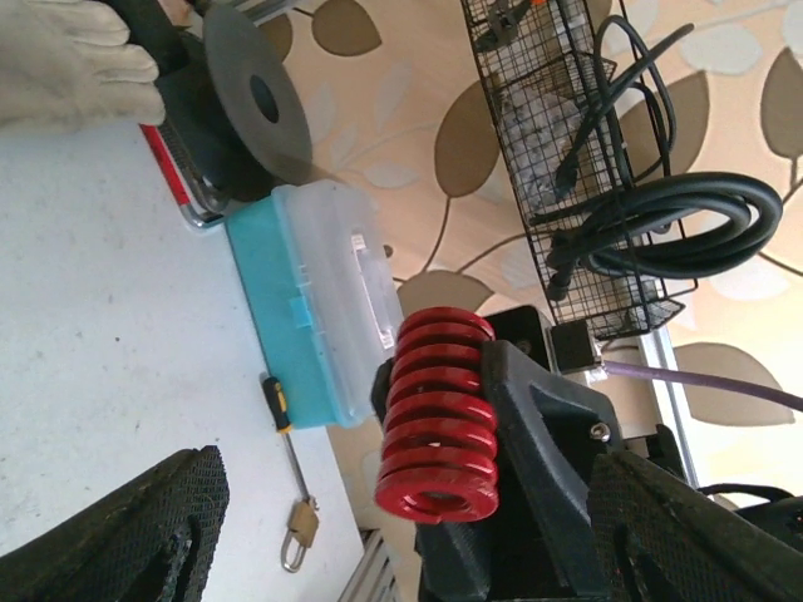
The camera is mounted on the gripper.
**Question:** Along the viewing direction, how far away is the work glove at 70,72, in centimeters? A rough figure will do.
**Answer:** approximately 35 cm

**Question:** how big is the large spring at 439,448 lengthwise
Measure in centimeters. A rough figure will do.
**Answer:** approximately 5 cm

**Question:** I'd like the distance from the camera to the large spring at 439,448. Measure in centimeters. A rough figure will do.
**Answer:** approximately 10 cm

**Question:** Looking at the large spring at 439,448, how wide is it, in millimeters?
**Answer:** approximately 25 mm

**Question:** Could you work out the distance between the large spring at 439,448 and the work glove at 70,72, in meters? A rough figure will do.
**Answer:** approximately 0.40 m

